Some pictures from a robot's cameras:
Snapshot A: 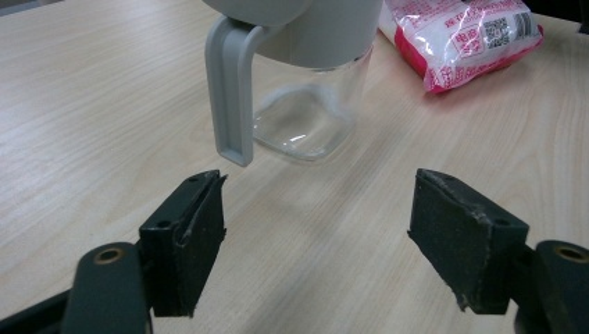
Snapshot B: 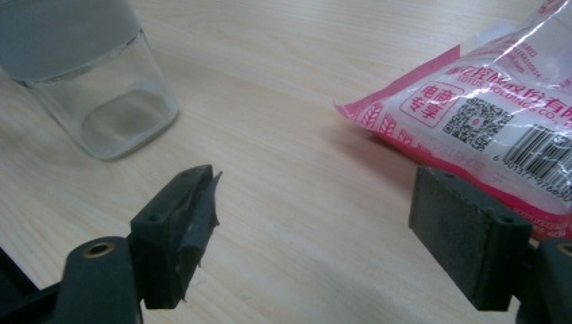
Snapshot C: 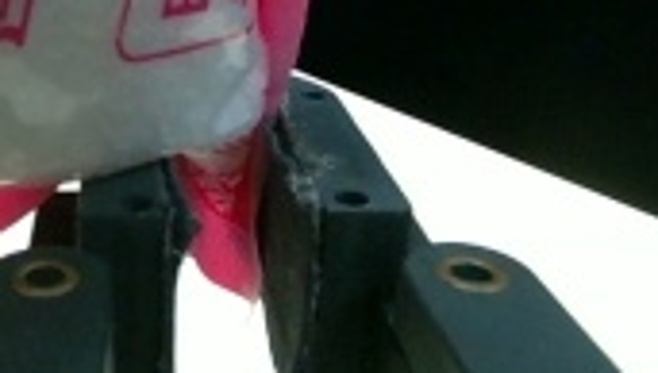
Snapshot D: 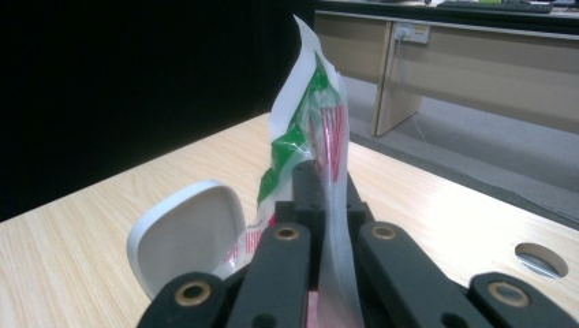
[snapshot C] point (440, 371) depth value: 6.9 cm
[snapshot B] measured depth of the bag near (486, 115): 13.5 cm
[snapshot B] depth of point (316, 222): 16.1 cm
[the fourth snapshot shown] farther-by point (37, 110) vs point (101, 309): 25.6 cm
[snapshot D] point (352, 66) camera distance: 180.0 cm
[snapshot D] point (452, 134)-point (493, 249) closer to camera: point (493, 249)
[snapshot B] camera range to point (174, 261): 6.8 cm
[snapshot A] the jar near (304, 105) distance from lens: 24.0 cm
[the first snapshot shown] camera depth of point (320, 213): 17.0 cm
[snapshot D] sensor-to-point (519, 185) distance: 153.1 cm
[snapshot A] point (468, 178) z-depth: 19.3 cm
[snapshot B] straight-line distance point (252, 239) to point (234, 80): 14.6 cm
